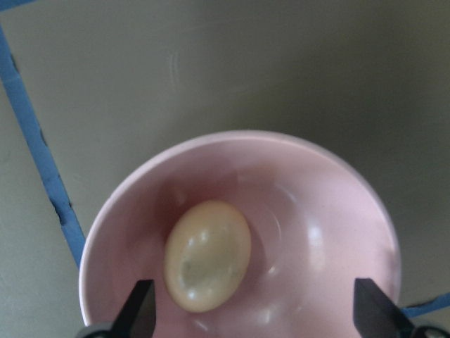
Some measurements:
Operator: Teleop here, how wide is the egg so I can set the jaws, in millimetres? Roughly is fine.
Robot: 42 millimeters
